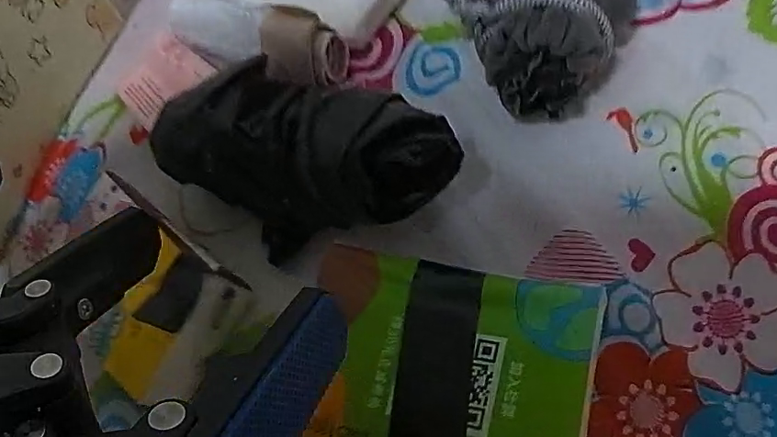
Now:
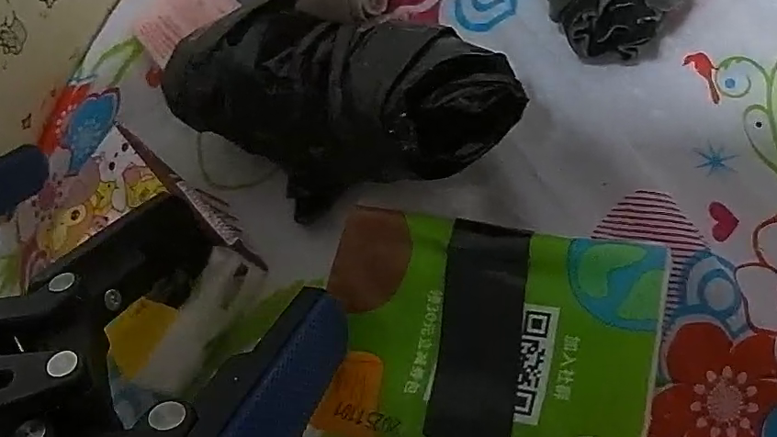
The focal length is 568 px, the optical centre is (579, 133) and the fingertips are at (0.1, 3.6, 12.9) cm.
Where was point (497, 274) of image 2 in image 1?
[451, 306]
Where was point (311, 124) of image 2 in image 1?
[282, 177]
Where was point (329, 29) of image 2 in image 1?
[296, 94]
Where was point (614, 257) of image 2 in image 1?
[556, 296]
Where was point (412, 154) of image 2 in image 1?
[367, 203]
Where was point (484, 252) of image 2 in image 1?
[440, 286]
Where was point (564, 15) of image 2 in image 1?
[497, 79]
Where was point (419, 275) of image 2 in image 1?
[383, 305]
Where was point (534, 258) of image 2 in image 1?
[485, 295]
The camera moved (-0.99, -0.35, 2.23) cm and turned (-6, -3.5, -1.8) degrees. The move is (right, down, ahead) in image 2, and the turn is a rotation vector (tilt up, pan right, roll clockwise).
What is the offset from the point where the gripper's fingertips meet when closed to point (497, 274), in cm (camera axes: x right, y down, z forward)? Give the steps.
Same point in image 1: (451, 306)
Lens distortion: too large to triangulate
Depth by eye ≈ 11.0 cm
Right of the camera = (x - centre x) × depth / focal length = (497 - 579) × 11.0 / 568 = -1.6 cm
Down from the camera = (y - centre y) × depth / focal length = (274 - 133) × 11.0 / 568 = 2.7 cm
Offset = (right, down, depth) - fingertips = (-1.6, 2.7, 11.0) - (0.1, 3.6, 12.9) = (-1.7, -0.9, -1.9) cm
Would closing now pinch that exact spot? maybe
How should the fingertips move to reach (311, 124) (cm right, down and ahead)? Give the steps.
Same point in image 1: (282, 177)
Lens distortion: too large to triangulate
Depth by eye ≈ 13.4 cm
Right of the camera ≈ -6.9 cm
Down from the camera ≈ -0.2 cm
Offset = (right, down, depth) - fingertips = (-6.9, -0.2, 13.4) - (0.1, 3.6, 12.9) = (-7.0, -3.8, 0.5) cm
Would closing now pinch that exact spot? no
